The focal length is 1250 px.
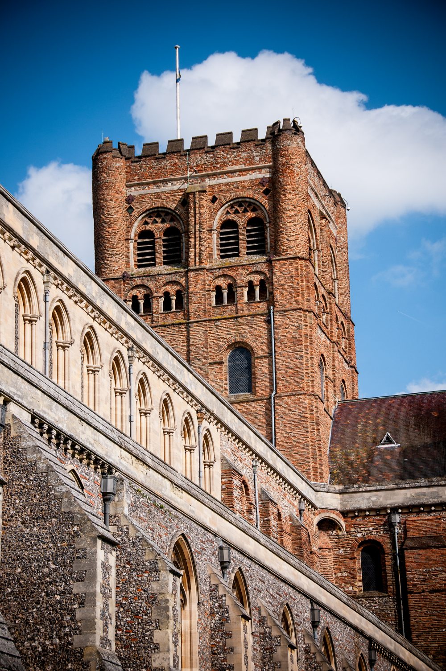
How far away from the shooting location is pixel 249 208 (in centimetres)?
5706

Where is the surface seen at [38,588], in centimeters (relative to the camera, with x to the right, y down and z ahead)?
(-309, 424, 2091)

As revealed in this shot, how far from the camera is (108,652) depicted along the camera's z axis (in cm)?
2077

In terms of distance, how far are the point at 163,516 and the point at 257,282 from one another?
97.2 feet

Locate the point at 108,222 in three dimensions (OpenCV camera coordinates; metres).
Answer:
(-5.25, -5.20, 57.22)

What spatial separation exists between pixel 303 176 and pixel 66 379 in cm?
2731

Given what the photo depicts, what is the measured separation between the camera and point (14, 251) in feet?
98.2

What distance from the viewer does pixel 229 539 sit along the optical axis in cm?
3100

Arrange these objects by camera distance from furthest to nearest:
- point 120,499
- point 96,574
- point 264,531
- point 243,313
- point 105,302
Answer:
point 243,313
point 264,531
point 105,302
point 120,499
point 96,574

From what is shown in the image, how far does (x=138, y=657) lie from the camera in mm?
23047

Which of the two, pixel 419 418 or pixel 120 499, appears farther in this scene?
pixel 419 418

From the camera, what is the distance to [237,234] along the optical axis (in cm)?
5703

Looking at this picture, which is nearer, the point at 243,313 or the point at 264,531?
the point at 264,531

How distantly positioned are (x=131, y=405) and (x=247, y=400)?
725 inches

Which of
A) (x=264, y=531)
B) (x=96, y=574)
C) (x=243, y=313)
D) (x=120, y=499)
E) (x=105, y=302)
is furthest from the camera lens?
(x=243, y=313)

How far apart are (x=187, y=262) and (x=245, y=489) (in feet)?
50.9

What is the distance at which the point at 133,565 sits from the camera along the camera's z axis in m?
23.8

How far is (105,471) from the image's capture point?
2527cm

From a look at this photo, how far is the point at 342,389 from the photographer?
199 feet

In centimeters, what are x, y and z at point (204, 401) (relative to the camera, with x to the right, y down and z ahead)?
(-60, 219, 4175)

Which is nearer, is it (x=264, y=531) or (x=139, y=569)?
(x=139, y=569)

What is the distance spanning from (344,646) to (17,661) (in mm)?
19448

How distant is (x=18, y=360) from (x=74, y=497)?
11.5ft
